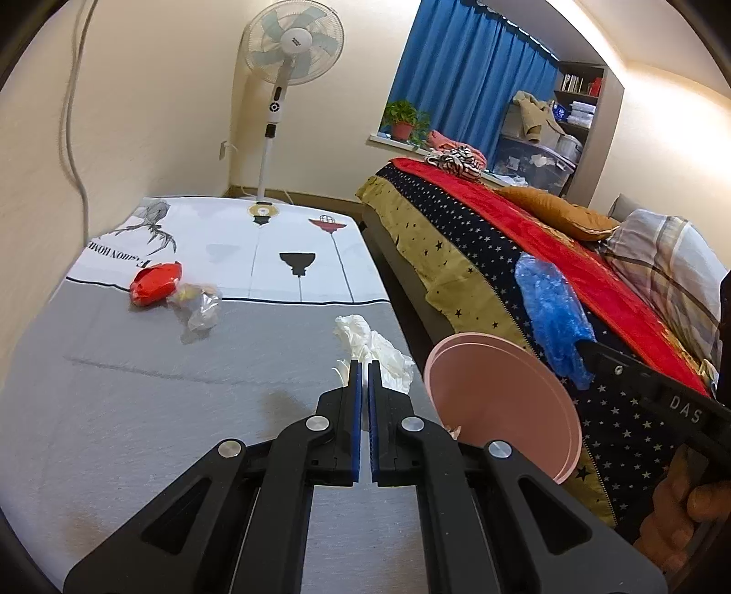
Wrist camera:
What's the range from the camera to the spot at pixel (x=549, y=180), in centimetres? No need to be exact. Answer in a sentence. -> From where the picture was taken, the spot at pixel (x=549, y=180) is about 185 centimetres away.
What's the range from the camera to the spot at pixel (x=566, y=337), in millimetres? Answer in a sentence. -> Relative to the camera, the spot at pixel (x=566, y=337) sits at a depth of 143 millimetres.
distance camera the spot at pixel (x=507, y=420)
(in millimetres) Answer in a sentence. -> Along the camera's viewing axis, the spot at pixel (x=507, y=420) is 397 millimetres out.
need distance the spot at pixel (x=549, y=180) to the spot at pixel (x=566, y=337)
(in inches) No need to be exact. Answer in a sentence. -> The distance separating the spot at pixel (x=549, y=180) and the spot at pixel (x=566, y=337) is roughly 96 inches.
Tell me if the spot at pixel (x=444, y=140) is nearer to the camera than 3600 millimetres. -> Yes
